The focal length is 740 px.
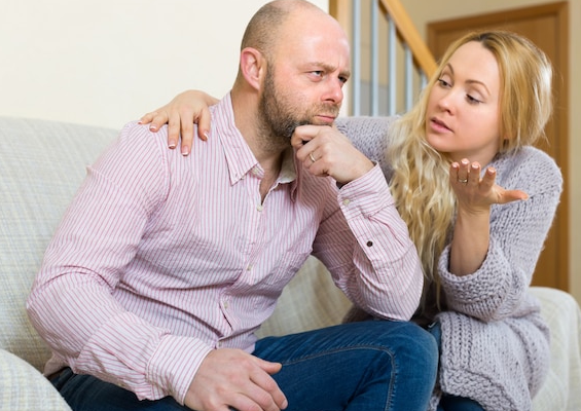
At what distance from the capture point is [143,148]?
1.17 m

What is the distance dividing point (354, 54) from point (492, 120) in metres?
1.31

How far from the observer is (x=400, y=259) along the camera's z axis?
1323mm

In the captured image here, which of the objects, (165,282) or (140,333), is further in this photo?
(165,282)

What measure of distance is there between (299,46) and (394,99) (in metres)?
1.84

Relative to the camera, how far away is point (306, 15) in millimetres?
1296

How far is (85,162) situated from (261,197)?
42cm

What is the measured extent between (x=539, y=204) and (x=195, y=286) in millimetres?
761

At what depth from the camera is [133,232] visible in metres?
1.11

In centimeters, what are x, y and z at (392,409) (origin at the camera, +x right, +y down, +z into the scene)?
(16, 32, 117)

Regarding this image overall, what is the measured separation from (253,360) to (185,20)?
1396 mm

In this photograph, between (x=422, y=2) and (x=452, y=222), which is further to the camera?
(x=422, y=2)

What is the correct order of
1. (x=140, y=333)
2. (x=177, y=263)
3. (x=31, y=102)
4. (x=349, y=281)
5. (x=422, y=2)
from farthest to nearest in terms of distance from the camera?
1. (x=422, y=2)
2. (x=31, y=102)
3. (x=349, y=281)
4. (x=177, y=263)
5. (x=140, y=333)

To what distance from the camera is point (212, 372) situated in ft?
3.28

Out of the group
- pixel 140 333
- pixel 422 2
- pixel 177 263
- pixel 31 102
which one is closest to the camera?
pixel 140 333

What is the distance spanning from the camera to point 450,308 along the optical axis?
1545 millimetres

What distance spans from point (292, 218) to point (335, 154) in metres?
0.15

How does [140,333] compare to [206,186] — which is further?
[206,186]

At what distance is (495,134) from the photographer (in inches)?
63.3

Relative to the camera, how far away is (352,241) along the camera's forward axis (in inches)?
56.6

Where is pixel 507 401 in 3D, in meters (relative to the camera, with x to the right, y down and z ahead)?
(0.42, 0.38, 1.43)

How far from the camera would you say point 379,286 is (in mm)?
1334

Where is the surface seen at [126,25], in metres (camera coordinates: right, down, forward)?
(-0.44, -0.49, 2.02)
